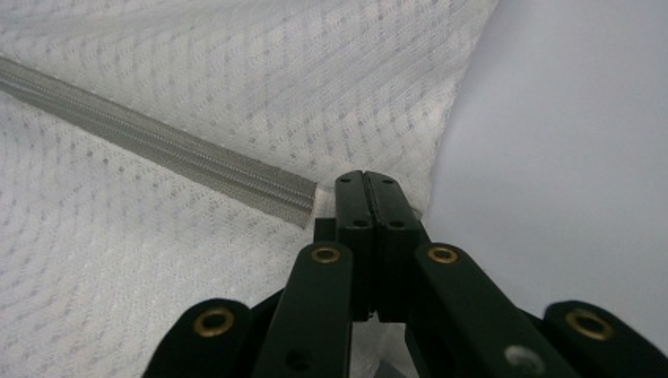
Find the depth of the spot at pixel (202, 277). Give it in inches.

around 3.8 inches

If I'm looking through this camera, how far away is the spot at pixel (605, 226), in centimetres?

around 11.5 centimetres

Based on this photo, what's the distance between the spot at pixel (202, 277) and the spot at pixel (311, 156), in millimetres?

around 48 millimetres

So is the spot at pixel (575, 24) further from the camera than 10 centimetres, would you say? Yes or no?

yes

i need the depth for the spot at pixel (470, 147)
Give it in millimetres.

around 128 millimetres

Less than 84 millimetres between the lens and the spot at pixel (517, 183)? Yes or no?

no

